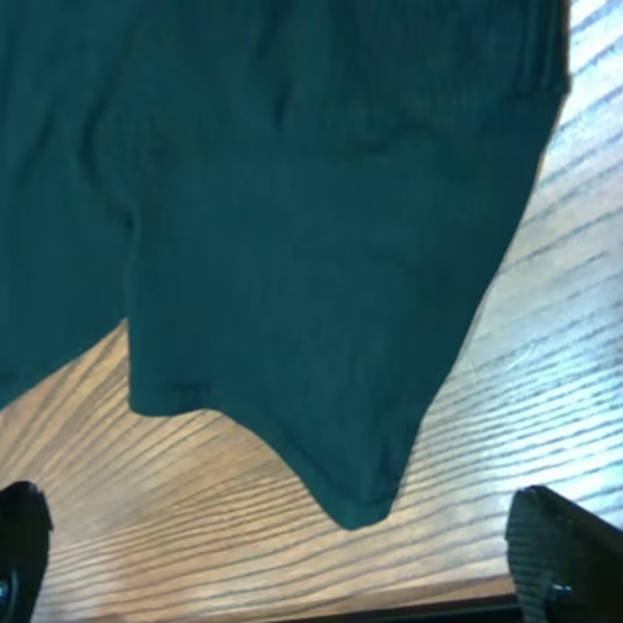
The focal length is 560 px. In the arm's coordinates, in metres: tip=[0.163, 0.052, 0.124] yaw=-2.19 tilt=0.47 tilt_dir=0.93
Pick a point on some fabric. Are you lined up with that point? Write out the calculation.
Fabric: at (225, 170)
Going straight down, the gripper lands at: (446, 271)
Gap right in the image ≈ -0.095 m
Gap up in the image ≈ 0.028 m
Image right, in the arm's axes = (cos(yaw), sin(yaw)) = (cos(-2.19), sin(-2.19)) = (-0.580, -0.814)
Image up, in the arm's axes = (-sin(yaw), cos(yaw)) = (0.814, -0.580)
Move = gap right * image right + gap up * image up = -0.095 * (-0.580, -0.814) + 0.028 * (0.814, -0.580) = (0.078, 0.061) m
New position = tip + move = (0.163, 0.052) + (0.078, 0.061) = (0.241, 0.113) m
Distance to move = sqrt(0.078^2 + 0.061^2) = 0.099 m
Lined up (within 0.02 m)? 0.099 >= 0.02, so no
